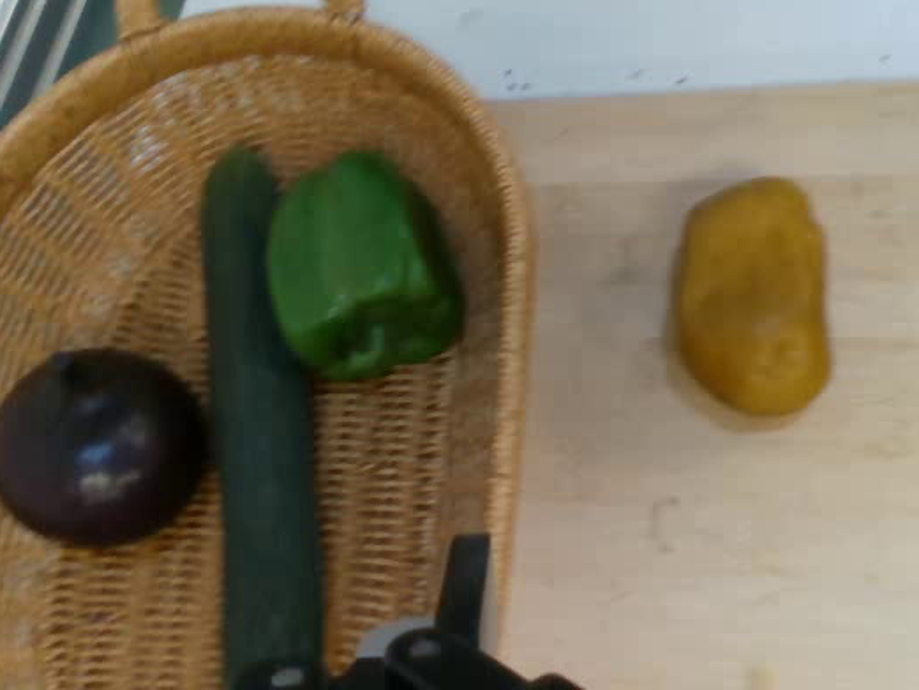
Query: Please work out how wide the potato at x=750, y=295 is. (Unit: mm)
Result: 56 millimetres
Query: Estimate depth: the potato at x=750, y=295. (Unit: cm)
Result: 38.8 centimetres
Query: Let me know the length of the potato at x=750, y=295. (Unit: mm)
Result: 91 millimetres
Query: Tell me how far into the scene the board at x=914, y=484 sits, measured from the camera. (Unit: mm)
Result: 399 millimetres
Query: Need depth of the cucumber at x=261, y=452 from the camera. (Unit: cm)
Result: 40.6 centimetres
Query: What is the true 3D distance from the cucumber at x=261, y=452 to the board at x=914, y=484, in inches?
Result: 9.6 inches
